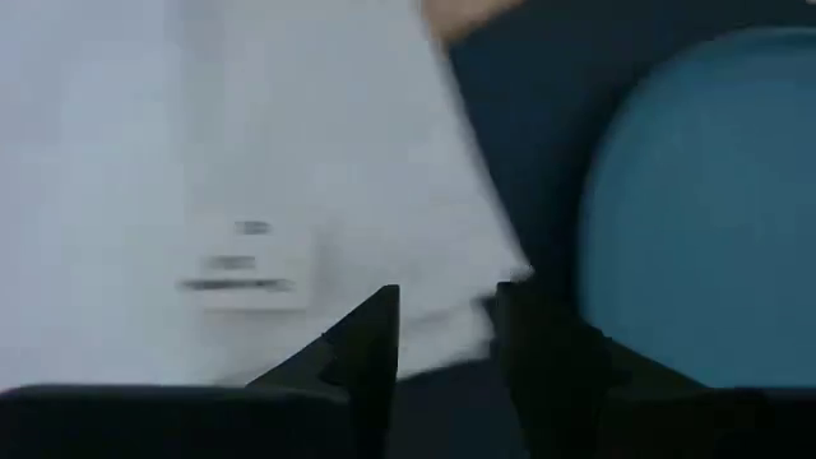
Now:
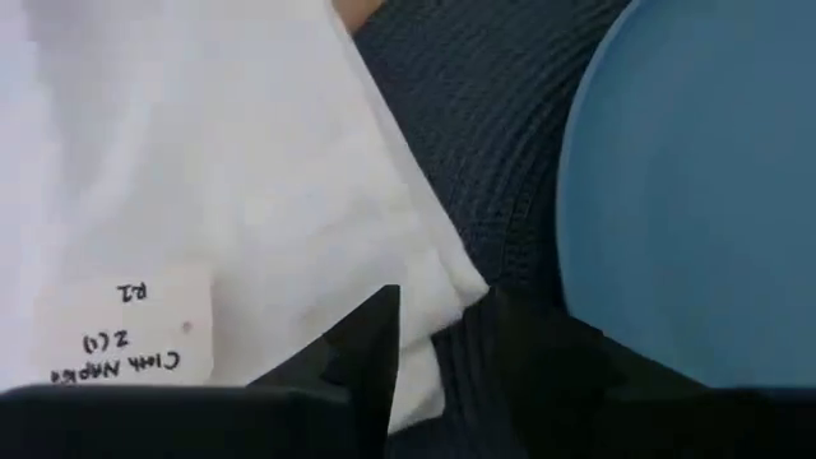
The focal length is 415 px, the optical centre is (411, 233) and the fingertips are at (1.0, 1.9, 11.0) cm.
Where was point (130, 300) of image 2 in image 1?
[250, 233]
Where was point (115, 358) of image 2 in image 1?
[239, 277]
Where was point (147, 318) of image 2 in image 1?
[264, 250]
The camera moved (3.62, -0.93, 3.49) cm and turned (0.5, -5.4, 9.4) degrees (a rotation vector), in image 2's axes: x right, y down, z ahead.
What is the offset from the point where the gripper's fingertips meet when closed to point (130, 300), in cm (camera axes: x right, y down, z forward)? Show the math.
Match in image 1: (250, 233)
Lens distortion: small
With the camera's turn undone = (250, 233) rotated by (-0.5, 5.4, -9.4) degrees = (296, 259)
Disparity in x = 296 − 130 = 166 px
Pixels from centre = 296 − 411 = -115 px
Depth = (focal length × move right − pixels from centre × move ahead) ÷ disparity = (415 × 3.62 − (-115) × 3.49) ÷ 166 = (1502.3 − (-401.35)) ÷ 166 = 1903.65 ÷ 166 = 11.5 cm
Right of the camera = (x − centre x) × depth ÷ focal length = (130 − 411) × 11.5 ÷ 415 = -7.8 cm
Down from the camera = (y − centre y) × depth ÷ focal length = (300 − 233) × 11.5 ÷ 415 = 1.9 cm
Offset = (right, down, depth) − fingertips = (-7.8, 1.9, 11.5) − (1.0, 1.9, 11.0) = (-8.8, 0.0, 0.5) cm
Would the fingertips close on that exact spot? no
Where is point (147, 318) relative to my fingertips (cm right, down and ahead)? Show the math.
Match in image 1: (264, 250)
Lens distortion: small
With the camera's turn undone = (264, 250) rotated by (-0.5, 5.4, -9.4) degrees = (311, 273)
Disparity in x = 311 − 147 = 164 px
Pixels from centre = 311 − 411 = -100 px
Depth = (focal length × move right − pixels from centre × move ahead) ÷ disparity = (415 × 3.62 − (-100) × 3.49) ÷ 164 = (1502.3 − (-349)) ÷ 164 = 1851.3 ÷ 164 = 11.3 cm
Right of the camera = (x − centre x) × depth ÷ focal length = (147 − 411) × 11.3 ÷ 415 = -7.2 cm
Down from the camera = (y − centre y) × depth ÷ focal length = (318 − 233) × 11.3 ÷ 415 = 2.3 cm
Offset = (right, down, depth) − fingertips = (-7.2, 2.3, 11.3) − (1.0, 1.9, 11.0) = (-8.2, 0.4, 0.3) cm
Would the fingertips close on that exact spot? no
